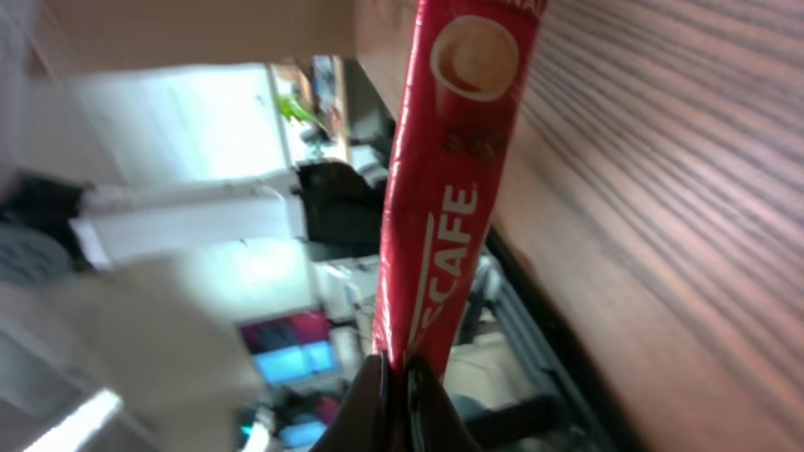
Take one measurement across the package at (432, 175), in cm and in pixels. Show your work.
True span ≈ 2.3 cm
Opposite edges: (390, 165), (495, 192)
Apparent span = √((495 - 390)² + (192 - 165)²) = 108 px
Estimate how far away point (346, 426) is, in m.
0.062
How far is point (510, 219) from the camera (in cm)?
34.5
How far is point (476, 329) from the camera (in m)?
0.391
